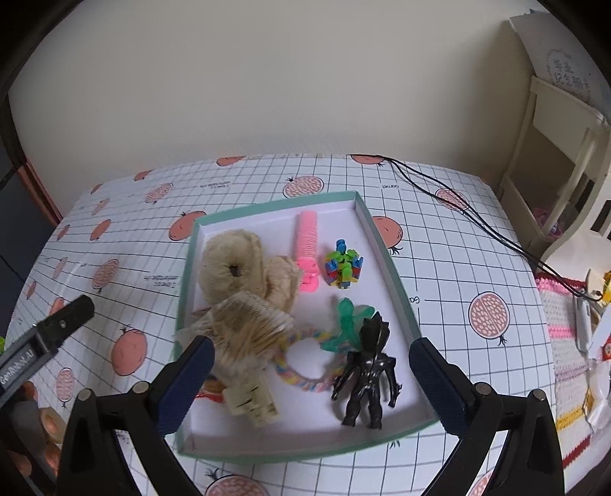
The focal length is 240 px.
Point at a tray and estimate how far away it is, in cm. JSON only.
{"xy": [308, 429], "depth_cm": 17.1}
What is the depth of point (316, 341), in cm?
22.0
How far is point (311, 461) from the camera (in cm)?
15.4
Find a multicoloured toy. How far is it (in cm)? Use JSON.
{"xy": [342, 264], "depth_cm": 22.2}
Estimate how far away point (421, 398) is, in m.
0.18
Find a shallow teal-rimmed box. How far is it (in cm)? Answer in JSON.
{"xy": [187, 446], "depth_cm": 15.8}
